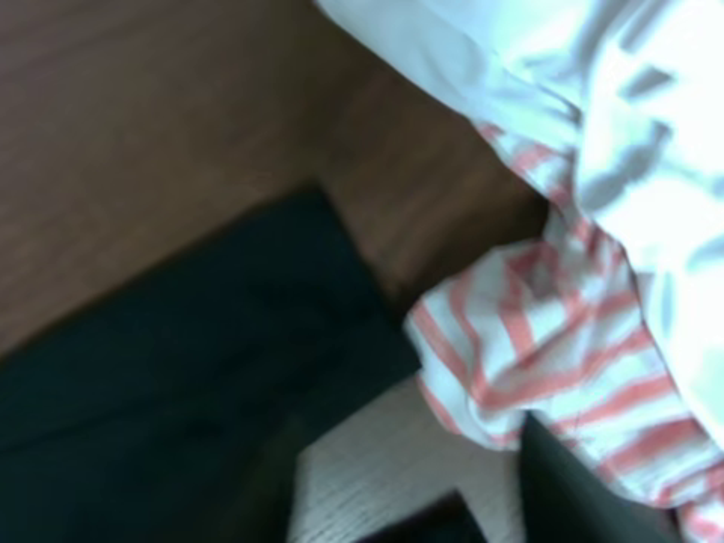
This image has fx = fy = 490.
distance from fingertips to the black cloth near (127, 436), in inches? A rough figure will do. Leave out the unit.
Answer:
7
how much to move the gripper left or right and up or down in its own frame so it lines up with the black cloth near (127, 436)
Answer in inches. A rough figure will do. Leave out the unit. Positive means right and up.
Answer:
(-5, -3)
